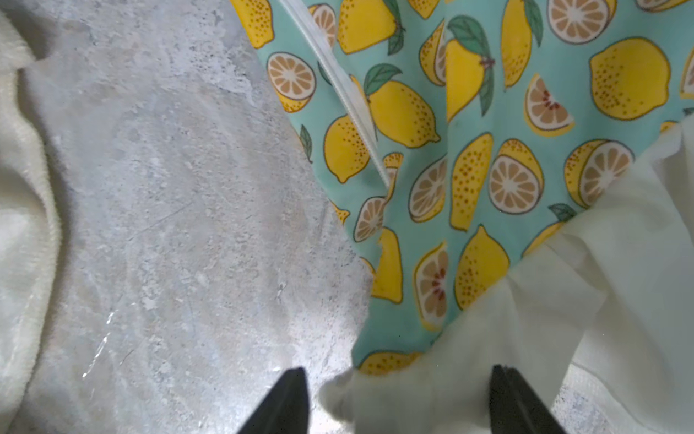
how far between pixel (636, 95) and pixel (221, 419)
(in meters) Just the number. 0.189
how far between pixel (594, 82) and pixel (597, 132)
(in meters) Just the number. 0.014
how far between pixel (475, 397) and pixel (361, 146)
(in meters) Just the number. 0.081
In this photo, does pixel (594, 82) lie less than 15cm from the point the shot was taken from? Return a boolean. true
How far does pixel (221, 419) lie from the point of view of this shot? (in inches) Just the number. 6.6
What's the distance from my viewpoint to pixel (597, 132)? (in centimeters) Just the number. 10.2
